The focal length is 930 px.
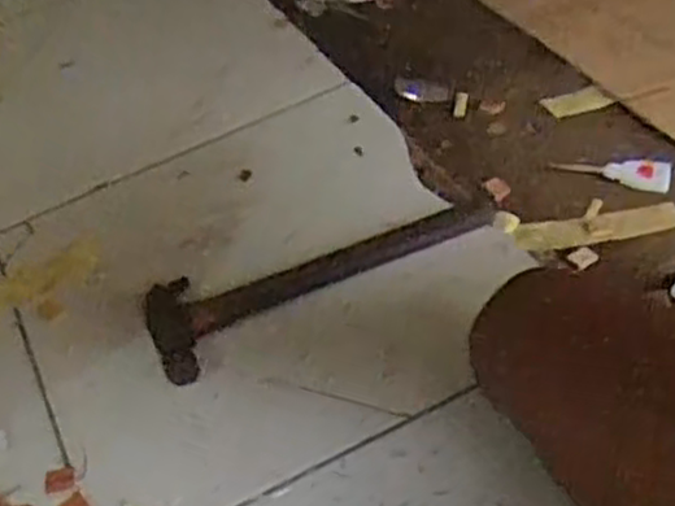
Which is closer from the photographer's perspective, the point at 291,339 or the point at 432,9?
the point at 291,339

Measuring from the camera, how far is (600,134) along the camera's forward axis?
1029 millimetres

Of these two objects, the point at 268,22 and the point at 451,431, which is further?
the point at 268,22

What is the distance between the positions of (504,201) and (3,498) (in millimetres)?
571

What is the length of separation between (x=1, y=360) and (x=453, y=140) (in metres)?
0.54

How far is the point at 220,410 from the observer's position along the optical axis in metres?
0.69

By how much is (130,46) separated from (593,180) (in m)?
0.56

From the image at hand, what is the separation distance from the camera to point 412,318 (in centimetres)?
73.9

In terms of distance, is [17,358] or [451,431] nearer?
[451,431]

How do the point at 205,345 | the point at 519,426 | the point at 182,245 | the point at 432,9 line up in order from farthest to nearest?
the point at 432,9 → the point at 182,245 → the point at 205,345 → the point at 519,426

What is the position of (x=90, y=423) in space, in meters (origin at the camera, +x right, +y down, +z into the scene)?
(-0.188, 0.130, 0.698)

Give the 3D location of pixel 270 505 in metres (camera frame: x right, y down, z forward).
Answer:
(-0.045, 0.171, 0.626)

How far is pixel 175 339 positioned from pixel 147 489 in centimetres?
13.2

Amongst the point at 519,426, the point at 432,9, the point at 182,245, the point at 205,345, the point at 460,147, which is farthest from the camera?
the point at 432,9

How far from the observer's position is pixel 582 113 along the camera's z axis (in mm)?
1078

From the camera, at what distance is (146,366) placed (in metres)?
0.73

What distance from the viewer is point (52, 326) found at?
2.562ft

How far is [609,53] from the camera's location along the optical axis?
3.660 ft

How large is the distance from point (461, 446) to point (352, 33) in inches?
33.43

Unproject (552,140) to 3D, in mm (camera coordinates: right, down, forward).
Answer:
(233, -122, 1026)

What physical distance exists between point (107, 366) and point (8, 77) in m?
0.53

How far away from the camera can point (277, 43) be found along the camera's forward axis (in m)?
1.06

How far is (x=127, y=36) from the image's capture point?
1117mm
